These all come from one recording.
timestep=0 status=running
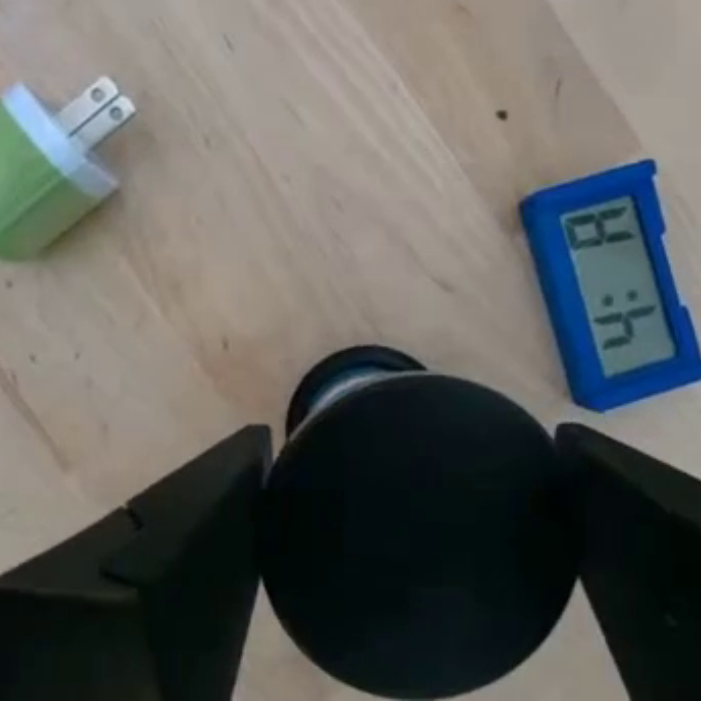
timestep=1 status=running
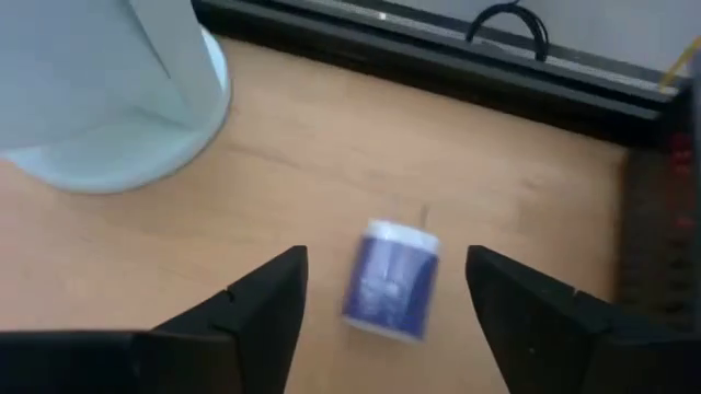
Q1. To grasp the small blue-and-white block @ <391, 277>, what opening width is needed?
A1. ~3.0 centimeters

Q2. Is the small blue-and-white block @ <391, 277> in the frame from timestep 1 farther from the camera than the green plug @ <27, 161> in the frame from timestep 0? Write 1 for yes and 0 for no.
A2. 0

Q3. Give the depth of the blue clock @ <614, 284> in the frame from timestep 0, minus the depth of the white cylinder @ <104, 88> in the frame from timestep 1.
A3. 7.3 centimeters

